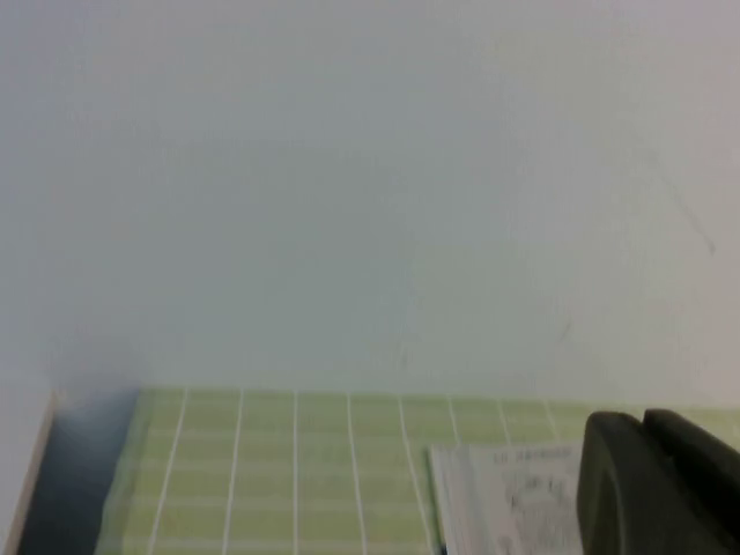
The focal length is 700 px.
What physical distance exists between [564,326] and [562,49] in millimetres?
254

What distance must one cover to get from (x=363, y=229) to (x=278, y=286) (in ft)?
0.295

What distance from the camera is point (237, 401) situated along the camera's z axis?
2.150ft

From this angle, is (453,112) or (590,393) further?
(590,393)

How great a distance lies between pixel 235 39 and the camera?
49.5 centimetres

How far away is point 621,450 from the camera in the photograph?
3.78 inches

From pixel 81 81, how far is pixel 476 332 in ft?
1.270

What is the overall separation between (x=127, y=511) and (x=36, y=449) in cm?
11.7

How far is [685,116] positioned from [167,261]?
43.1cm

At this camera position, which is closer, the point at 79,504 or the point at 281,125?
the point at 281,125

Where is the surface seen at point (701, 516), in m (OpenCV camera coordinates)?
(0.038, 0.026, 0.079)

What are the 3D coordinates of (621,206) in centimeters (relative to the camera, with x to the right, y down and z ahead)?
(21.5, -6.7, 59.1)

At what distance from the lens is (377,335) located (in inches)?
25.14

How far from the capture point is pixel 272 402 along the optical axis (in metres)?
0.660

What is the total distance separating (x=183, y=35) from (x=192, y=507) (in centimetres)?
34.6

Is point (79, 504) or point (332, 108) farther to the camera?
point (79, 504)

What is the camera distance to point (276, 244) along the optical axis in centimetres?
57.7

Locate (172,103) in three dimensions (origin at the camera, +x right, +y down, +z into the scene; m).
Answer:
(-0.141, -0.133, 0.512)

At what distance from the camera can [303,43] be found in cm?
50.0

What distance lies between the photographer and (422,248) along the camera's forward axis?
0.592 metres

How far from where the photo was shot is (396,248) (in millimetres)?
589
